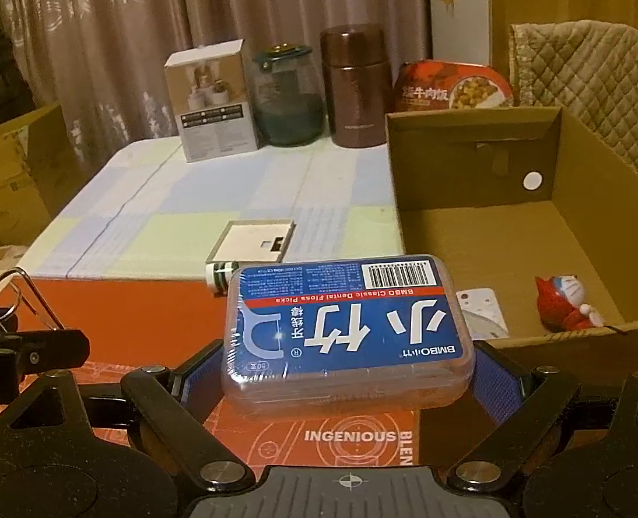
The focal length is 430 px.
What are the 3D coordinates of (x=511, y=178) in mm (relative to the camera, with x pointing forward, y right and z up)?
(482, 230, 96)

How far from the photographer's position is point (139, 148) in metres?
0.84

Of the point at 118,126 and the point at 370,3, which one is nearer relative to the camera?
the point at 370,3

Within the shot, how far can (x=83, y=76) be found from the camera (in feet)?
5.10

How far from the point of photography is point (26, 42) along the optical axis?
147.7 cm

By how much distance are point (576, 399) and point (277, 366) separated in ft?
0.26

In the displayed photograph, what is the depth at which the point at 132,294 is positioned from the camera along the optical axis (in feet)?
1.56

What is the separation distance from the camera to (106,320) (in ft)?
1.46

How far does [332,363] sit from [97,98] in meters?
1.91

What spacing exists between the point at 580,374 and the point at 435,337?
135mm

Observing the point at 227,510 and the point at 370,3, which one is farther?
the point at 370,3

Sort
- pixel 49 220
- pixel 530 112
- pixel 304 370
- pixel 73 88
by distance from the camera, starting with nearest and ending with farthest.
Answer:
pixel 304 370, pixel 530 112, pixel 49 220, pixel 73 88

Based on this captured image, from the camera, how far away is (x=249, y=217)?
0.57 meters

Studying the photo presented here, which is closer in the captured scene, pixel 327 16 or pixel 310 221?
pixel 310 221

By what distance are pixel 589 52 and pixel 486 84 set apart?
23.6cm

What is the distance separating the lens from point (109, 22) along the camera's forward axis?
56.09 inches

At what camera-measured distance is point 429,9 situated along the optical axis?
4.278 feet

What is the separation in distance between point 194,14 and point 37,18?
83.4 cm

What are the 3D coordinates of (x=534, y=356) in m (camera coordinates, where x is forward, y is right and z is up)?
(0.191, 0.104, -0.048)

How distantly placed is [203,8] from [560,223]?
1388 mm

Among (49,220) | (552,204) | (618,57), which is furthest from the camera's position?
(49,220)

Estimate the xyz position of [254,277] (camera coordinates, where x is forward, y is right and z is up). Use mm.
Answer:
(145, -21, -6)

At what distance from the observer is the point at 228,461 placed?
63 mm
